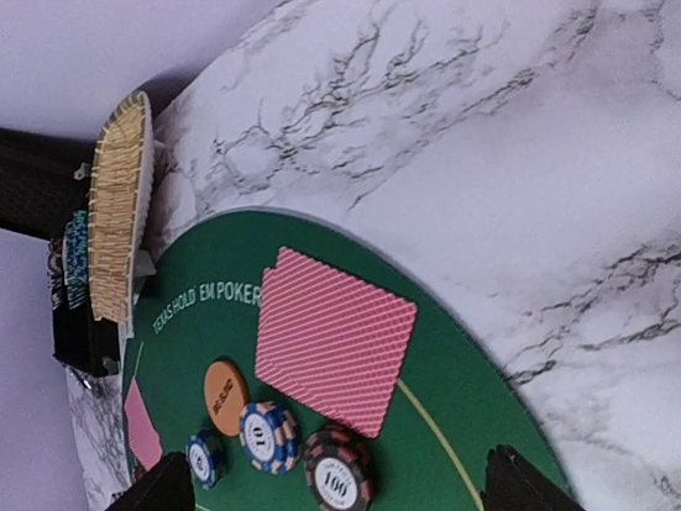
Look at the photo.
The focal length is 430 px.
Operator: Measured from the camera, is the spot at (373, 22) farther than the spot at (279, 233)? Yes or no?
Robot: no
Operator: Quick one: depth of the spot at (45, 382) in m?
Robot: 0.676
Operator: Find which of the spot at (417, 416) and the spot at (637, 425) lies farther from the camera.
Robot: spot at (417, 416)
